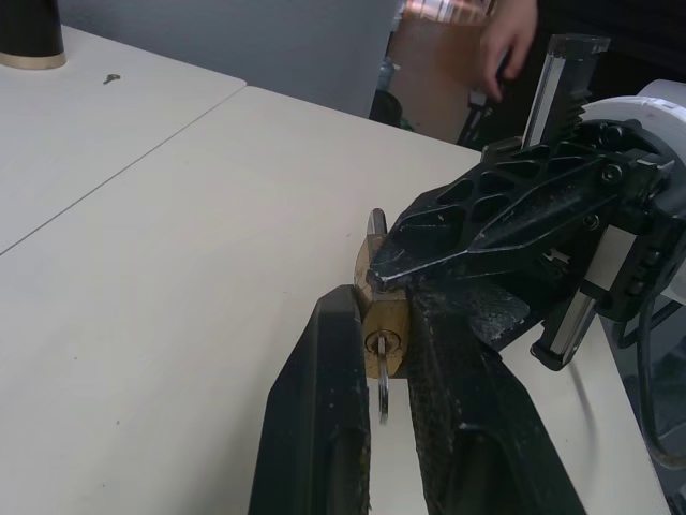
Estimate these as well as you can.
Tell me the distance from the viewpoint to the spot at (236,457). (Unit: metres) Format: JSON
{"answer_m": 0.183}

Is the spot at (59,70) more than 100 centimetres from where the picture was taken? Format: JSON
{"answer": false}

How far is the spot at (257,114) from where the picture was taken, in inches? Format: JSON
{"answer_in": 18.3}

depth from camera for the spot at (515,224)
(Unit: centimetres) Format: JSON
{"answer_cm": 9.4}

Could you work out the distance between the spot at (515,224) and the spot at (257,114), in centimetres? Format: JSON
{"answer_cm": 42.2}

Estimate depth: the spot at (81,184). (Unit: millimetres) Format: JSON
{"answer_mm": 304}

